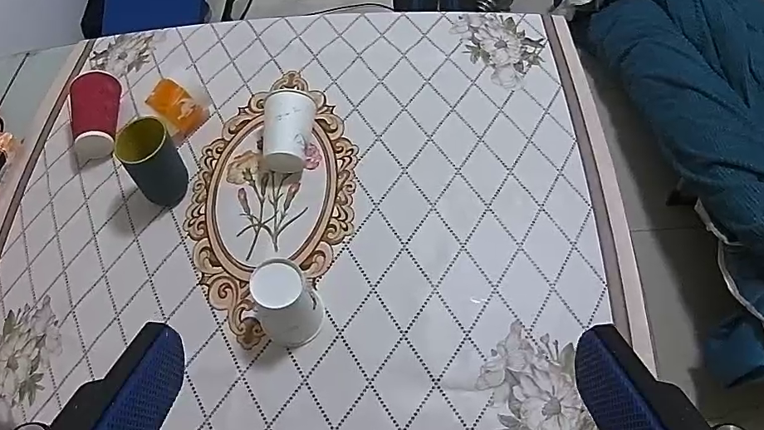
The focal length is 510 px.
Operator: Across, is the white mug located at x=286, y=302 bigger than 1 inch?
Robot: yep
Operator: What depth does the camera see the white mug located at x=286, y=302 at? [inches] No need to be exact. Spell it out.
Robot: eighteen inches
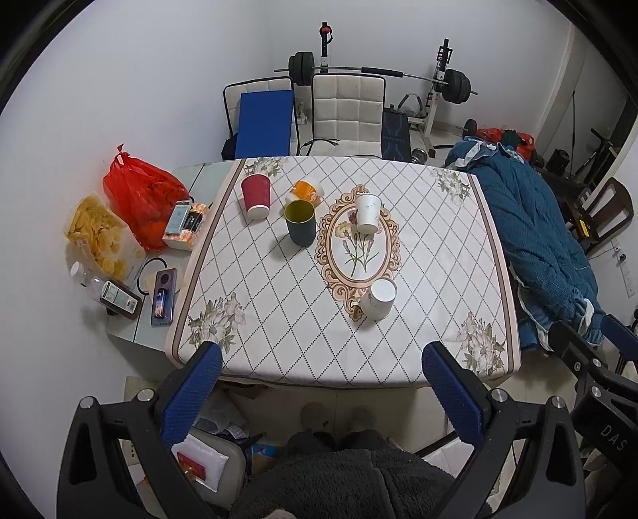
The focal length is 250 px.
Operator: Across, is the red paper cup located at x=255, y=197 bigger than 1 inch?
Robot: yep
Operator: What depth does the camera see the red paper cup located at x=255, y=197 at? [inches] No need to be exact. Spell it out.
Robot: twenty-four inches
